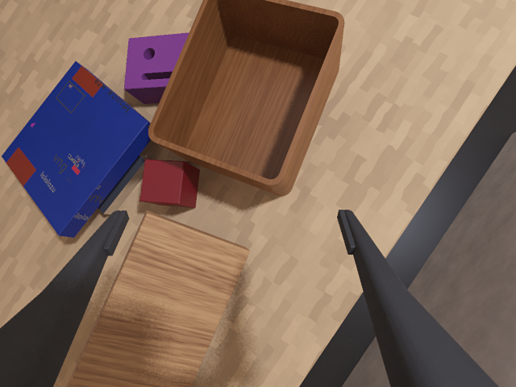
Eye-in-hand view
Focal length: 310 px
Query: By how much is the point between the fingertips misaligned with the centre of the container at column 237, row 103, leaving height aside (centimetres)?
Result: 11.3 cm
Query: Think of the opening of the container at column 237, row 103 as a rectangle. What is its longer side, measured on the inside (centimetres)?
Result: 13.2 cm
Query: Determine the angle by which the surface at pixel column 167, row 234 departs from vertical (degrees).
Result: 54°
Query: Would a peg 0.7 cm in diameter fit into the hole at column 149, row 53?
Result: yes
